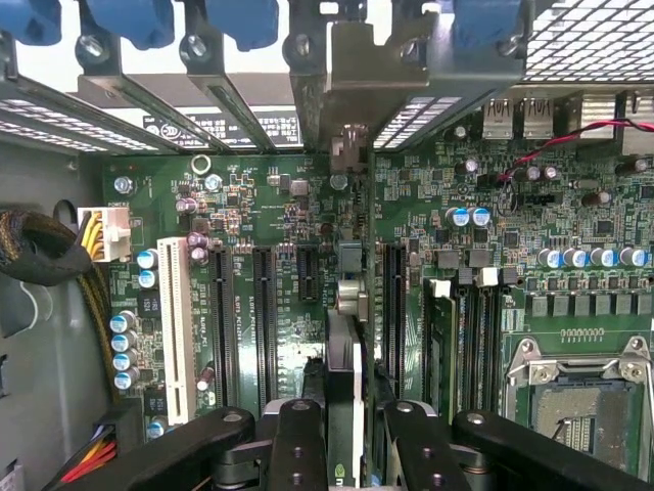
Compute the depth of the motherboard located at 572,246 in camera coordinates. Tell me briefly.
Close to 195 millimeters.
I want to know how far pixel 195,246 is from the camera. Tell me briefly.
Roughly 183 millimeters from the viewpoint.
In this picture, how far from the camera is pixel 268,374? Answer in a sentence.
Its depth is about 196 millimeters.
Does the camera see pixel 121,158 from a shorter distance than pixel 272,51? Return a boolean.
false
